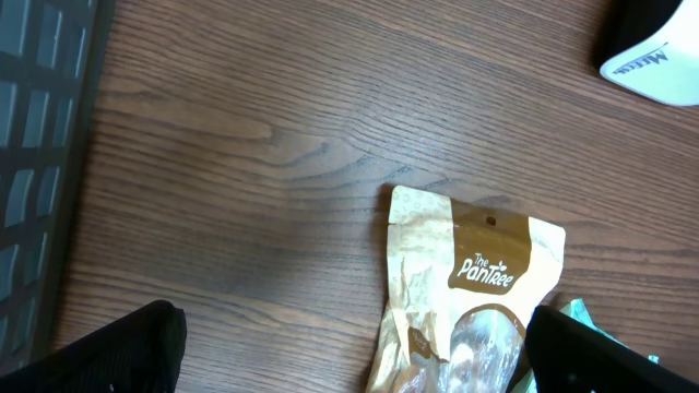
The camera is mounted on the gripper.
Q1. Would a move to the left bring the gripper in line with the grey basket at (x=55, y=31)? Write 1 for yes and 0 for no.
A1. 1

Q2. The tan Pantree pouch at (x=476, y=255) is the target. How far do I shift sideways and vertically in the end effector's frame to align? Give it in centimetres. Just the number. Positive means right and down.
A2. (8.4, 6.6)

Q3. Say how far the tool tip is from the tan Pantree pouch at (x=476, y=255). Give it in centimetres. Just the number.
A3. 16.3

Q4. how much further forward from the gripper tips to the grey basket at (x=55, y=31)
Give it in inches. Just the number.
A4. 4.1

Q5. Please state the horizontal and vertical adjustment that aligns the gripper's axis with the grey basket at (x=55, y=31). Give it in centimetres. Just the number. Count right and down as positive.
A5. (-13.2, -7.0)

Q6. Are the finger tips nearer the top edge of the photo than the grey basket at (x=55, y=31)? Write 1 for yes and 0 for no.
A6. 0

